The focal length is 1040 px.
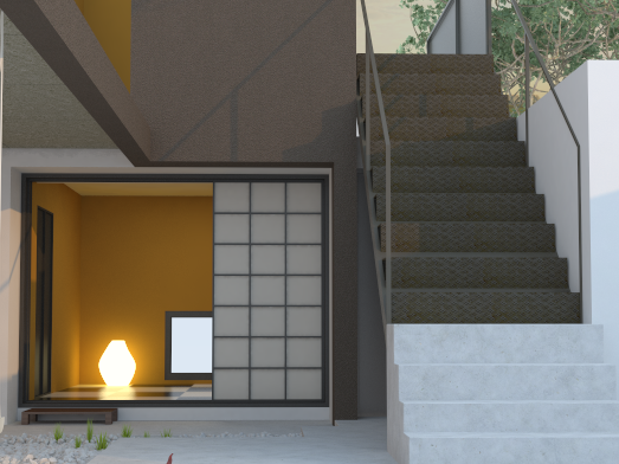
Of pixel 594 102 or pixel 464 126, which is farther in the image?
pixel 464 126

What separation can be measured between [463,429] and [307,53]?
3816 mm

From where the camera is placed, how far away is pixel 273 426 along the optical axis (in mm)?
8004

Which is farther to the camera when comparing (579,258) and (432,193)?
(432,193)

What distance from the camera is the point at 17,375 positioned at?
8475mm

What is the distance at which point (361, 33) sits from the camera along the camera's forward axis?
68.1 feet

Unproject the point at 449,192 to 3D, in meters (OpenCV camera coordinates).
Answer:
(0.95, -0.27, 7.14)

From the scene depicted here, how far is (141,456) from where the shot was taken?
5.75 metres

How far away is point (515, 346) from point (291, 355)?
329 cm

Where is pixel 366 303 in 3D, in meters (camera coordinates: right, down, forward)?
(0.46, 0.58, 8.43)

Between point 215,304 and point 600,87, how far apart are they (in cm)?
393

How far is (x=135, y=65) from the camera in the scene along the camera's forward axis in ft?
26.6

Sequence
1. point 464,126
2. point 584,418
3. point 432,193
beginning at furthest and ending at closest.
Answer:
point 464,126 → point 432,193 → point 584,418

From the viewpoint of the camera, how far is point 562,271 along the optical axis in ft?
20.9

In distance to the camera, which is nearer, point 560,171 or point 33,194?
point 560,171

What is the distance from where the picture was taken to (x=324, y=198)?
874cm

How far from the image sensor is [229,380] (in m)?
8.69

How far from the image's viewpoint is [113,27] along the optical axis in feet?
38.2

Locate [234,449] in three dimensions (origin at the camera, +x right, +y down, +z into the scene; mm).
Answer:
(-437, 1272, 6080)

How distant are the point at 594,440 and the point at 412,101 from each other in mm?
3519

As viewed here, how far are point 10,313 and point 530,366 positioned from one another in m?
4.48

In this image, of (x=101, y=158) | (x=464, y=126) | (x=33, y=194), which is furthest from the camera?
(x=33, y=194)

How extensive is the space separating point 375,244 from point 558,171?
1.24 m
